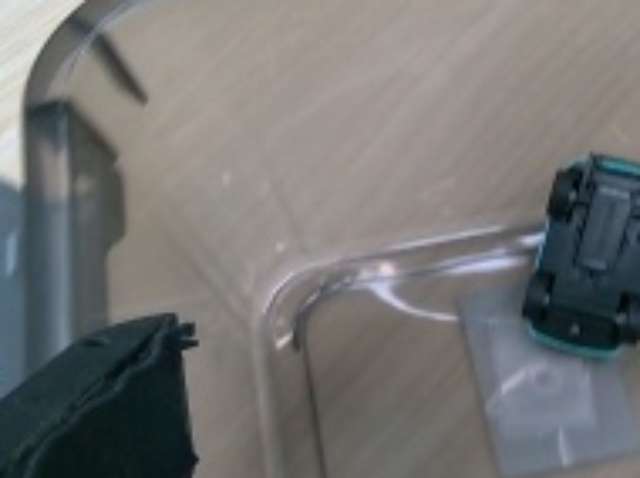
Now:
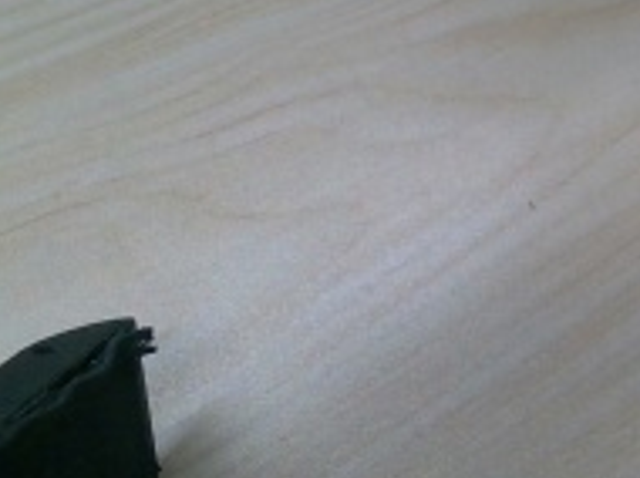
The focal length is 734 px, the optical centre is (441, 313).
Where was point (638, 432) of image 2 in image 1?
out of view
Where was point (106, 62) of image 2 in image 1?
out of view
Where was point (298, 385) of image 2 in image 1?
out of view
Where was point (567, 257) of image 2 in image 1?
out of view
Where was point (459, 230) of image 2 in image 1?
out of view
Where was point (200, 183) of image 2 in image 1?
out of view
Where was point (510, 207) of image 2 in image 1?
out of view
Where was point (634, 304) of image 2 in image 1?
out of view
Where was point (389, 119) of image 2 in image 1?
out of view
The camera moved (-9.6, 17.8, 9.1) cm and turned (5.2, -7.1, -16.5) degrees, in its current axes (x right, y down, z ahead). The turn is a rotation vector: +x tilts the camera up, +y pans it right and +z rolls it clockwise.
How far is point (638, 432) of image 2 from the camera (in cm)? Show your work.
In image 1: out of view, so can't triangulate
Depth by eye ≈ 10.0 cm
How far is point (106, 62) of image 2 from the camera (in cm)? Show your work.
In image 1: out of view, so can't triangulate
Depth by eye ≈ 13.0 cm
